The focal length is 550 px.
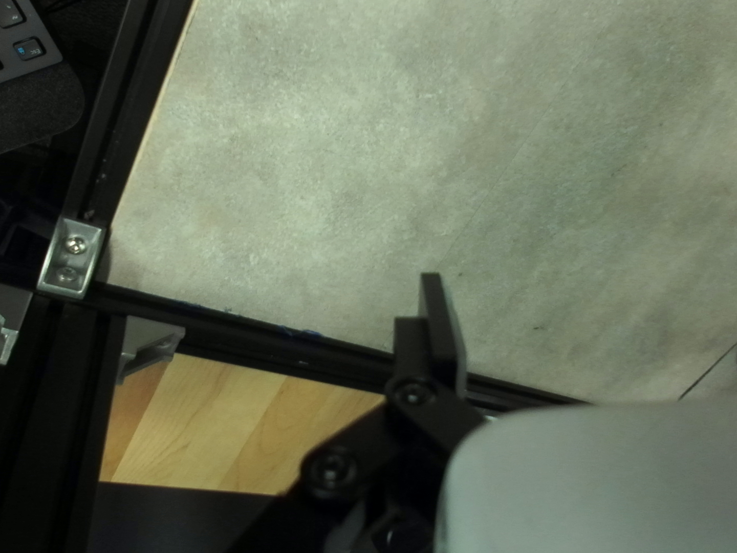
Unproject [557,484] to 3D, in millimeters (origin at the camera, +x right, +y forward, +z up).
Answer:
(24, 70, -27)

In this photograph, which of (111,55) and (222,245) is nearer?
(111,55)

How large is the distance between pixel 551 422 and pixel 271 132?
8.04 inches

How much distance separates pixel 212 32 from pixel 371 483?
0.633 feet

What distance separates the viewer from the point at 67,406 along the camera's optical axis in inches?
8.23

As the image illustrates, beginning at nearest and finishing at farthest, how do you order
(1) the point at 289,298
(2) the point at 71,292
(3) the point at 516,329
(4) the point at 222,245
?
(2) the point at 71,292, (4) the point at 222,245, (1) the point at 289,298, (3) the point at 516,329

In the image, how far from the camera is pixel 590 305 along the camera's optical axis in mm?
380

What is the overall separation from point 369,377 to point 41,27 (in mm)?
295

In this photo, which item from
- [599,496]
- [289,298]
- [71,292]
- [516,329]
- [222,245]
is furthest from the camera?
[516,329]

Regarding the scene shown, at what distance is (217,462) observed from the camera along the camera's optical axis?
1.259 feet

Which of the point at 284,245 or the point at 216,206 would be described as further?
the point at 284,245

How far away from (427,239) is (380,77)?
0.097 m

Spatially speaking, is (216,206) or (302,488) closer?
(302,488)

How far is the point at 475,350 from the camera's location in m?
0.376

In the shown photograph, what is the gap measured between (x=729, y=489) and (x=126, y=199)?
0.248 metres

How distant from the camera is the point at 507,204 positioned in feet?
1.014

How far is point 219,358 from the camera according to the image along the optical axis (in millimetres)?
294

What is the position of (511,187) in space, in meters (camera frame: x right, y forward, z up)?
(0.079, 0.302, 0.049)

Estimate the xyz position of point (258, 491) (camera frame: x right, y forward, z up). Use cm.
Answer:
(-8.4, 41.6, -16.5)

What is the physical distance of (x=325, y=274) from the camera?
304 millimetres

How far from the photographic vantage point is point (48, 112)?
1.222ft

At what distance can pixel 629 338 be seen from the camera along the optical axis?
41.4 centimetres

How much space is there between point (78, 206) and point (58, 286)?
0.122ft
